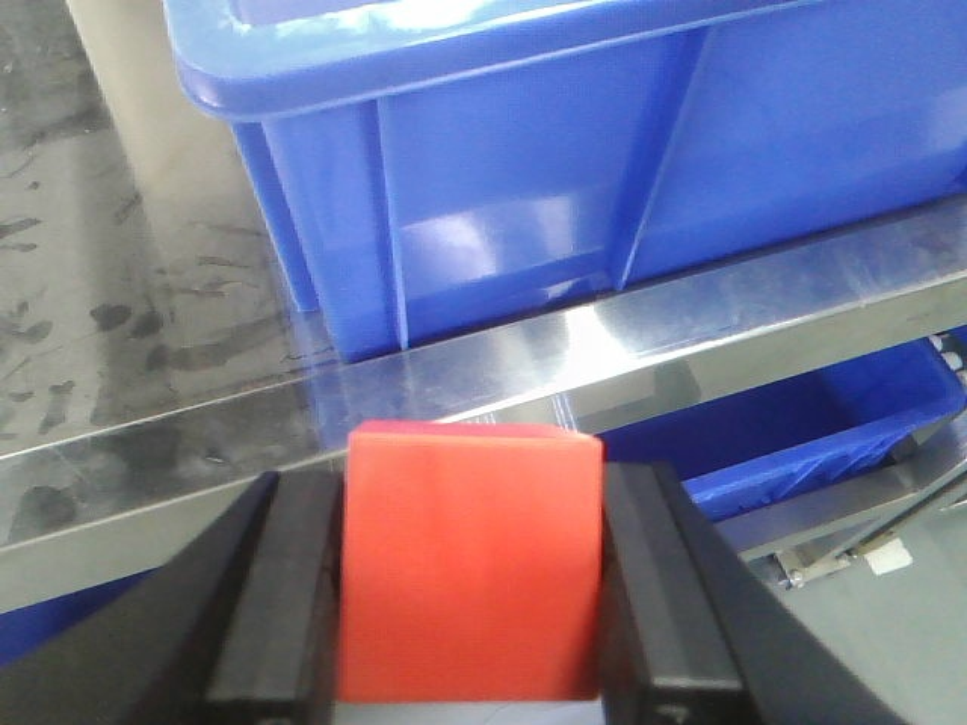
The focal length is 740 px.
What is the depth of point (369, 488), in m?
0.095
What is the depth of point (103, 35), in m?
0.445
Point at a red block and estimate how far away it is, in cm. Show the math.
Position in the image: (472, 536)
Edges: (343, 561), (600, 568)
Size in pixels = sqrt((600 - 343)^2 + (568 - 561)^2) = 257 px
Actual size: about 3.3 cm
Depth = focal length * actual size / size in pixels = 740 * 3.3 / 257 = 9.5 cm
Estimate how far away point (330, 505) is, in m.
0.103
